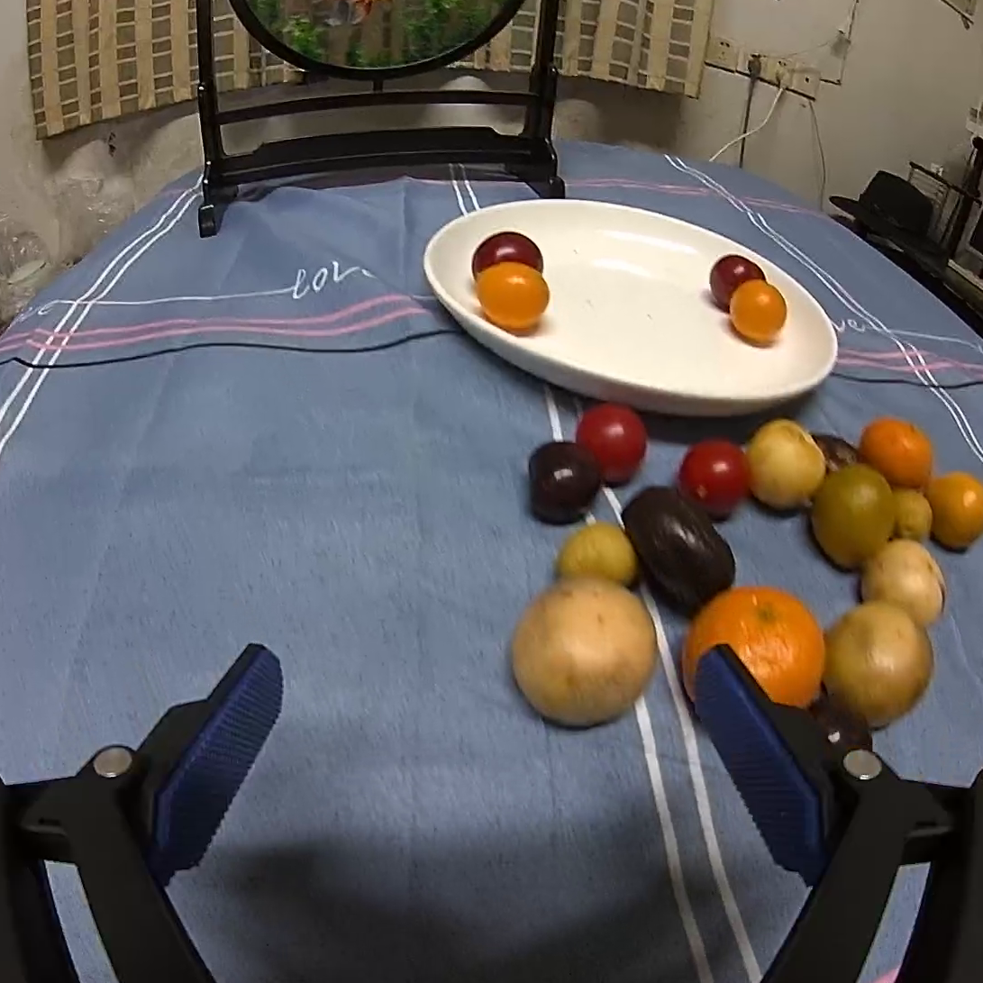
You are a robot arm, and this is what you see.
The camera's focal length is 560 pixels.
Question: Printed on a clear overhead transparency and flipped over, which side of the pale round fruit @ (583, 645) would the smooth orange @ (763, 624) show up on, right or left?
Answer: left

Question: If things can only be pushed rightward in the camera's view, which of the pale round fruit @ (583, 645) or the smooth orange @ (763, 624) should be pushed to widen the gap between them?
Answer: the smooth orange

